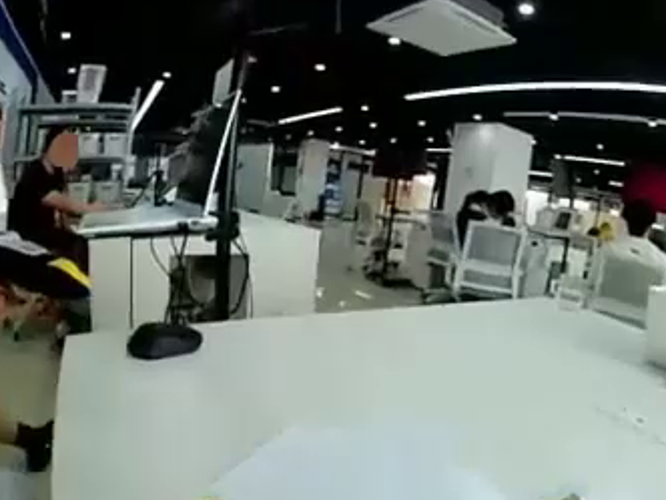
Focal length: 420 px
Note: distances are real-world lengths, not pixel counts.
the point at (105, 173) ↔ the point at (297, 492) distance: 5096 mm
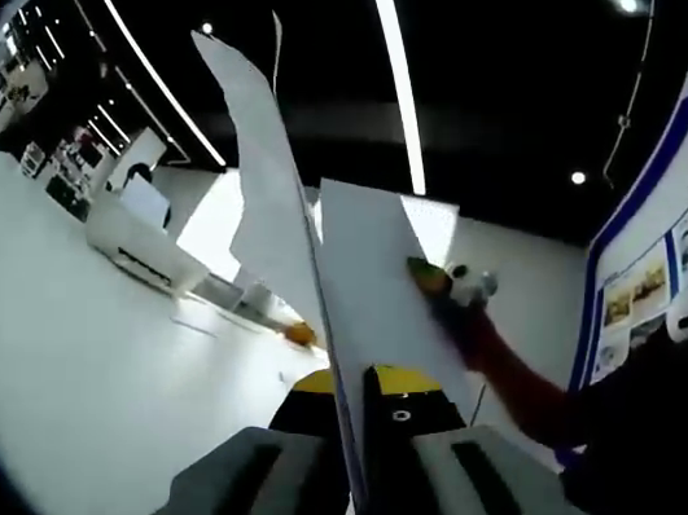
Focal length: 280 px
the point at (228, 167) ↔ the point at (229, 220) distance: 1404 mm
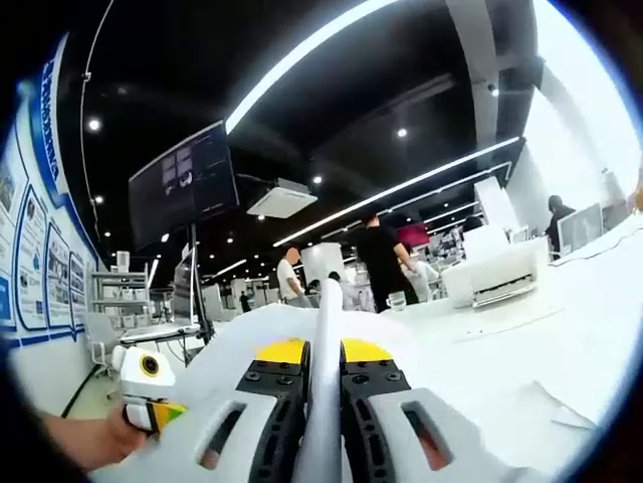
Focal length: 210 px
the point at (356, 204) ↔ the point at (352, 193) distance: 337 mm
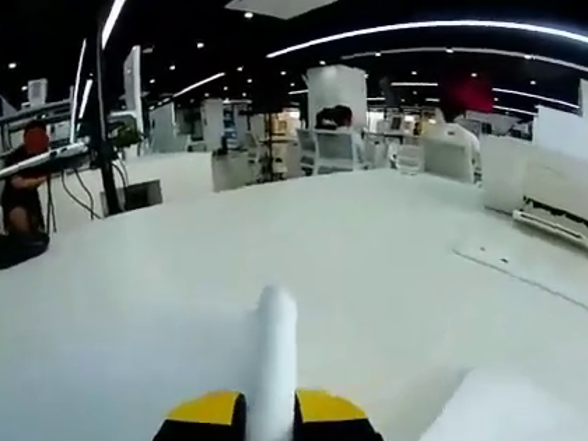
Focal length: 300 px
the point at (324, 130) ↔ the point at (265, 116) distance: 2275 mm
